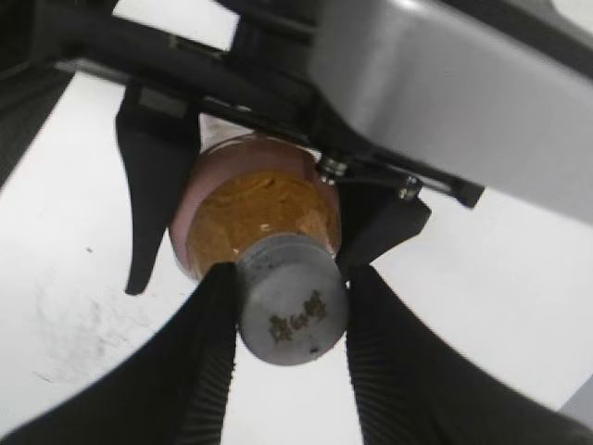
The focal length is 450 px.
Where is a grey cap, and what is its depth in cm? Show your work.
Pixel: (293, 319)
Endpoints: (291, 234), (295, 363)
Size in pixels = sqrt((295 - 291)^2 + (363 - 234)^2) = 129 px
Physical size ≈ 3.2 cm
Distance = focal length * physical size / size in pixels = 450 * 3.2 / 129 = 11.2 cm
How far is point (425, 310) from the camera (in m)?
0.39
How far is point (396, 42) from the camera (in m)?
0.07
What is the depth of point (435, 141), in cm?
7.4
